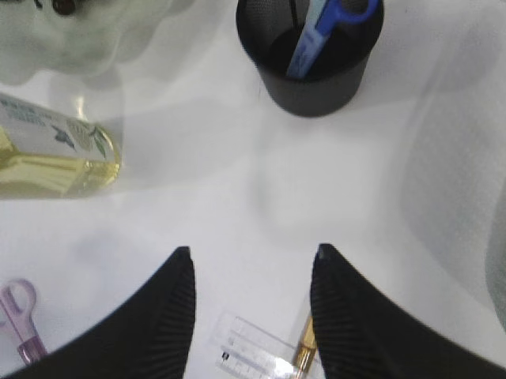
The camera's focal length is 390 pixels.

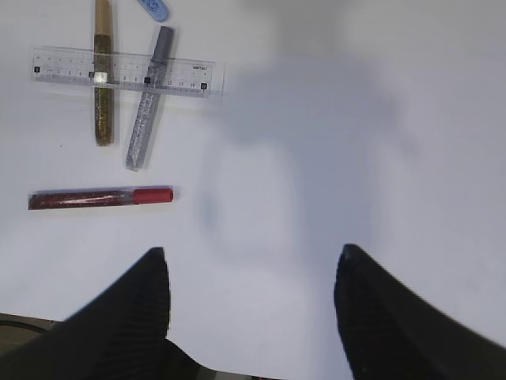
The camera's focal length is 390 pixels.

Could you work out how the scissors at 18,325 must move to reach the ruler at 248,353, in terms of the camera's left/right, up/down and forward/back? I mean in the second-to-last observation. 20.0 cm to the right; 1.0 cm down; 3.1 cm back
